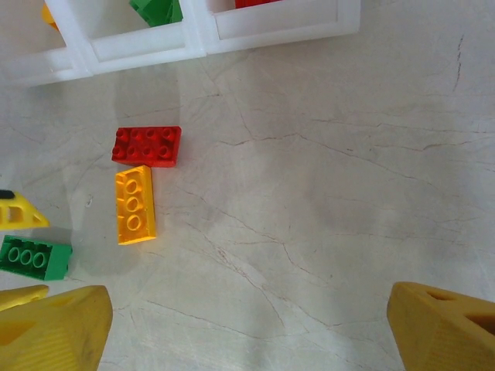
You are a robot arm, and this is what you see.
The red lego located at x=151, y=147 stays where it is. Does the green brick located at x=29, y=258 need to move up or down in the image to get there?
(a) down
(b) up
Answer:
b
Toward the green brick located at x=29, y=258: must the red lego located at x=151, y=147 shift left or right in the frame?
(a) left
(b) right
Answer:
a
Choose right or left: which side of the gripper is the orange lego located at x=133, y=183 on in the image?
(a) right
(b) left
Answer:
b
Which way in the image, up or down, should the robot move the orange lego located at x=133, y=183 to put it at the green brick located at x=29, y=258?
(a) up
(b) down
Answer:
b
